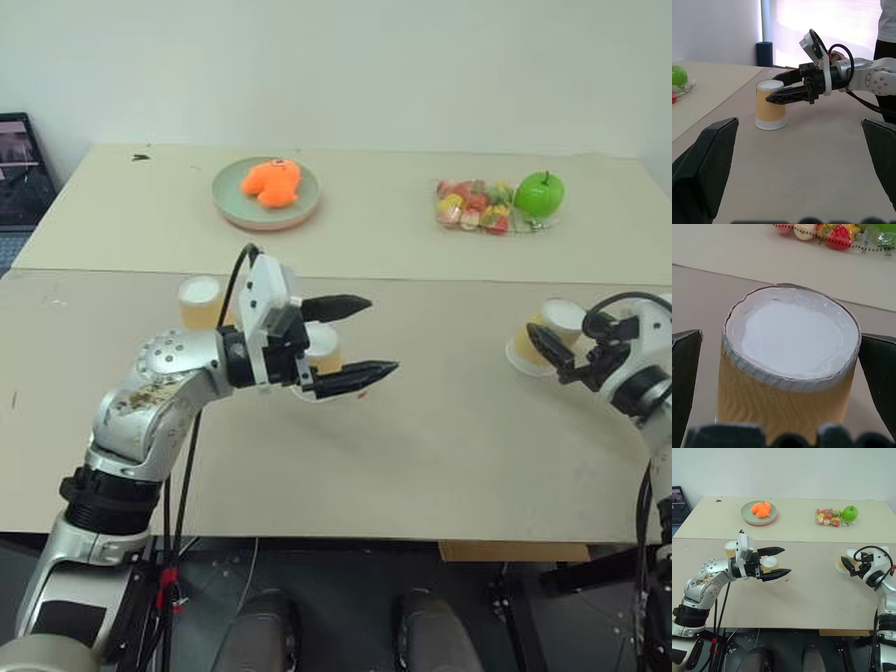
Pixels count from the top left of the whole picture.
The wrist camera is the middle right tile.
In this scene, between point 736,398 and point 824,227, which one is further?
point 824,227

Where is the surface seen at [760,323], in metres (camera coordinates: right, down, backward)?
(-0.009, -0.005, -0.095)

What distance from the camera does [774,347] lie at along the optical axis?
86 millimetres

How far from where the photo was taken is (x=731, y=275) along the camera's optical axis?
0.28 m

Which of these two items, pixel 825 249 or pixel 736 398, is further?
pixel 825 249

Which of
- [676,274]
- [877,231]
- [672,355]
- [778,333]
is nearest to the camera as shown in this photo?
[672,355]

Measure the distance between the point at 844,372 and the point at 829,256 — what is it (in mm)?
289

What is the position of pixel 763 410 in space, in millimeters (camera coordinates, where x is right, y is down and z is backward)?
(-7, 25, -82)

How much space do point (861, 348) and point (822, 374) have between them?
0.03 m

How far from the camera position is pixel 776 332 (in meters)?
0.09

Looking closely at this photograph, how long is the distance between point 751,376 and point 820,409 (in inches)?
1.02

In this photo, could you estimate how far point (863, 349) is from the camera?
102mm

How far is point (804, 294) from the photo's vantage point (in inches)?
4.40

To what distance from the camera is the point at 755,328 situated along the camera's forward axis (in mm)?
92

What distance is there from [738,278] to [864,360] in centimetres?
20.3

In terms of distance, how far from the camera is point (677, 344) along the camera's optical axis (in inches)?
2.95

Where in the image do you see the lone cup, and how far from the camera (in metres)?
(789,362), 0.081 metres

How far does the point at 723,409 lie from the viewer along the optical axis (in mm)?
97
